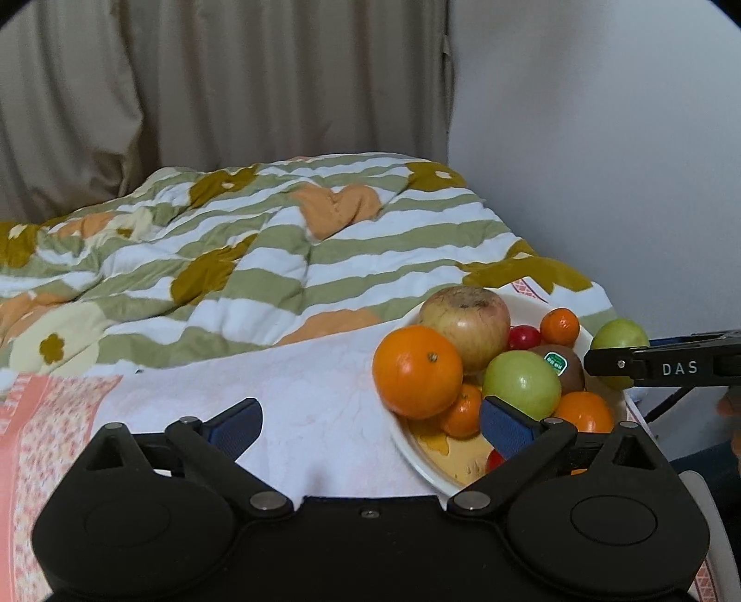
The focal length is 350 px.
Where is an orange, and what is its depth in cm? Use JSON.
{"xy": [417, 370], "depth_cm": 19.7}
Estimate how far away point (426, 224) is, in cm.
77.3
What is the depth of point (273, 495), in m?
0.063
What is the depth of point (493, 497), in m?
0.063
